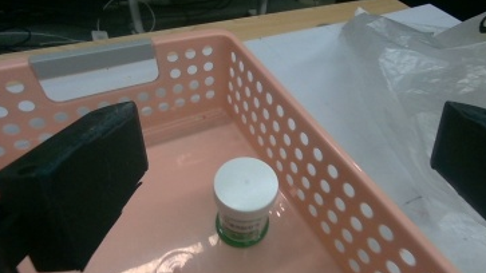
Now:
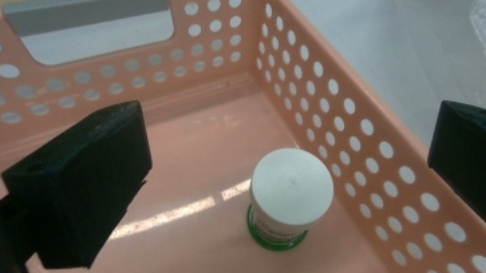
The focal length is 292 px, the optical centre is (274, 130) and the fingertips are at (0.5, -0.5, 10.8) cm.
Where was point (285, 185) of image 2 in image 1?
[240, 183]
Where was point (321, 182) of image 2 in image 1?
[269, 180]
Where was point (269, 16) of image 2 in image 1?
[234, 61]
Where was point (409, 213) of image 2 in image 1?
[338, 203]
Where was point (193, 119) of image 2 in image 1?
[174, 145]
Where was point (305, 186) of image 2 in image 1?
[256, 183]
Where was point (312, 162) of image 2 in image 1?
[261, 166]
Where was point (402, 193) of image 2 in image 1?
[332, 188]
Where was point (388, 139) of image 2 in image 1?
[318, 146]
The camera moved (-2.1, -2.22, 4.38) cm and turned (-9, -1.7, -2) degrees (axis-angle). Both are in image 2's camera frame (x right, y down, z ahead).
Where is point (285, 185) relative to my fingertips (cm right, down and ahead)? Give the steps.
Same point in image 1: (240, 183)
Lens distortion: small
With the camera's turn undone = (240, 183) rotated by (9, 1.7, 2) degrees = (248, 135)
Shift in y = 135 − 185 = -50 px
Pixels from centre = 135 − 130 = 5 px
Depth = (focal length × move down − pixels from centre × move ahead) ÷ shift = (292 × (-2.22) − 5 × 4.38) ÷ (-50) = (-648.24 − 21.9) ÷ (-50) = -670.14 ÷ (-50) = 13.4 cm
Right of the camera = (x − centre x) × depth ÷ focal length = (285 − 274) × 13.4 ÷ 292 = 0.5 cm
Down from the camera = (y − centre y) × depth ÷ focal length = (185 − 130) × 13.4 ÷ 292 = 2.5 cm
Offset = (right, down, depth) − fingertips = (0.5, 2.5, 13.4) − (0.5, -0.5, 10.8) = (0.0, 3.0, 2.6) cm
Is that point where the fingertips would close? no
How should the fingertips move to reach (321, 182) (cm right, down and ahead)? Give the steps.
Same point in image 1: (269, 180)
Lens distortion: small
With the camera's turn undone = (269, 180) rotated by (9, 1.7, 2) degrees = (277, 134)
Shift in y = 134 − 182 = -48 px
Pixels from centre = 134 − 130 = 4 px
Depth = (focal length × move down − pixels from centre × move ahead) ÷ shift = (292 × (-2.22) − 4 × 4.38) ÷ (-48) = (-648.24 − 17.52) ÷ (-48) = -665.76 ÷ (-48) = 13.9 cm
Right of the camera = (x − centre x) × depth ÷ focal length = (321 − 274) × 13.9 ÷ 292 = 2.2 cm
Down from the camera = (y − centre y) × depth ÷ focal length = (182 − 130) × 13.9 ÷ 292 = 2.5 cm
Offset = (right, down, depth) − fingertips = (2.2, 2.5, 13.9) − (0.5, -0.5, 10.8) = (1.7, 3.0, 3.1) cm
Is that point where the fingertips would close? no
